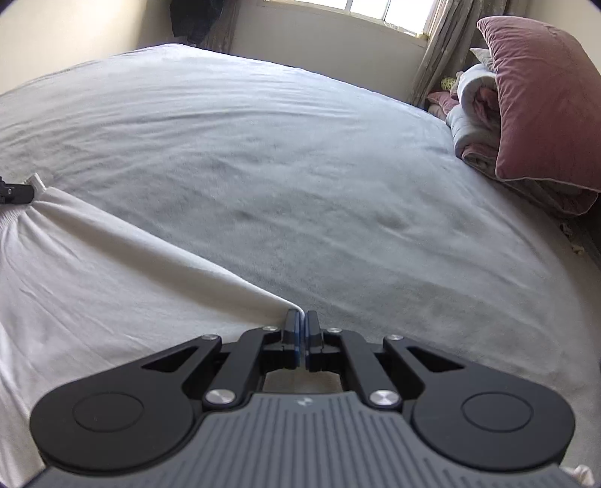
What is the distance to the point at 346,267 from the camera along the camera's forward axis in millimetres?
215

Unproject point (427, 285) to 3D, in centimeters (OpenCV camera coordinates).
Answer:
(10.6, 3.0, 22.2)

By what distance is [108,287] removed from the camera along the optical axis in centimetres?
14.6

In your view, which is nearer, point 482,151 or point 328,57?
point 482,151

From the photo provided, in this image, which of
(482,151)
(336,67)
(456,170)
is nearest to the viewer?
(456,170)

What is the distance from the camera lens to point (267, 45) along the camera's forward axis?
1781mm

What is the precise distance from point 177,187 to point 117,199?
0.059 metres

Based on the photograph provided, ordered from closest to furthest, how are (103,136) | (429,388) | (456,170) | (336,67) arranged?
1. (429,388)
2. (103,136)
3. (456,170)
4. (336,67)

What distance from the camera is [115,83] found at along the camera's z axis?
19.31 inches

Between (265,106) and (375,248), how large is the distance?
39.6 cm

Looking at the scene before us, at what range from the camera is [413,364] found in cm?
6.7

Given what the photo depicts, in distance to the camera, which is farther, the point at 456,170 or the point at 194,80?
the point at 194,80

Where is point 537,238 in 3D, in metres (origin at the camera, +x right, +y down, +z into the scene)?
(0.421, -0.020, 0.372)

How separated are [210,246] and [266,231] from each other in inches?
1.90

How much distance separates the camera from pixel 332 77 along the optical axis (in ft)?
6.015

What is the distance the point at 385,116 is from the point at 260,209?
2.073 feet

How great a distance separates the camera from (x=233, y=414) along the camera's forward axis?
51mm

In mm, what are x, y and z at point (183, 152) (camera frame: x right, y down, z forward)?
(-137, -112, 286)

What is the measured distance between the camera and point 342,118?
1.795 feet

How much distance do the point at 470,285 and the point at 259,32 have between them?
2368mm

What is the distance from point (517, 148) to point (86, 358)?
687mm

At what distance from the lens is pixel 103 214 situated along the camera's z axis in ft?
0.607

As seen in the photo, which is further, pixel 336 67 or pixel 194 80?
pixel 336 67
